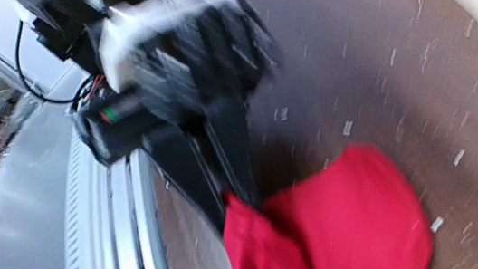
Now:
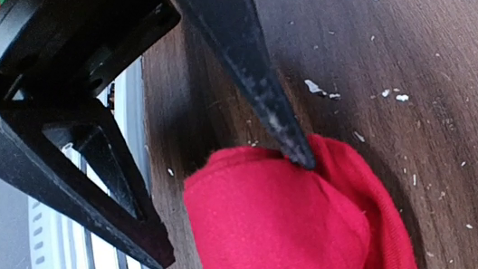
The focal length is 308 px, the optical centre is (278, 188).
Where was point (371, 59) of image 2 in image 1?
[268, 103]
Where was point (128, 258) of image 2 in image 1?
[142, 244]
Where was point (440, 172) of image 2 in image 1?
[305, 145]
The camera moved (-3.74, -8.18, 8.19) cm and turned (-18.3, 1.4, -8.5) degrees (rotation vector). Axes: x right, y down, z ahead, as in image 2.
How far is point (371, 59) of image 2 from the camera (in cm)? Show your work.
Match in image 1: (268, 103)
Lens distortion: too large to triangulate
Depth by eye ≈ 11.7 cm
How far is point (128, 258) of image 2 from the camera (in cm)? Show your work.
Match in image 1: (142, 244)
Lens distortion: too large to triangulate
Depth by eye ≈ 14.5 cm
